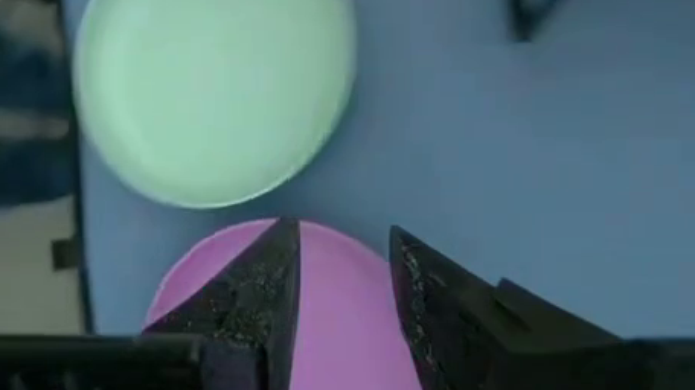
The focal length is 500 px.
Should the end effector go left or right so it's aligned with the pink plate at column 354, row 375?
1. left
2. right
2.

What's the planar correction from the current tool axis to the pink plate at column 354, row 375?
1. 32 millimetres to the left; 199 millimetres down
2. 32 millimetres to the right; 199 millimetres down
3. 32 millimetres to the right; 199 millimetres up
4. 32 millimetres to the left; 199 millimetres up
2.

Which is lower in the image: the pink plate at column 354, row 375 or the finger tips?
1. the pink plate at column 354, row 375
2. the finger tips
1.

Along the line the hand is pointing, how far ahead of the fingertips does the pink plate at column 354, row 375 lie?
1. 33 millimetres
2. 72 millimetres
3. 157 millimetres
3.

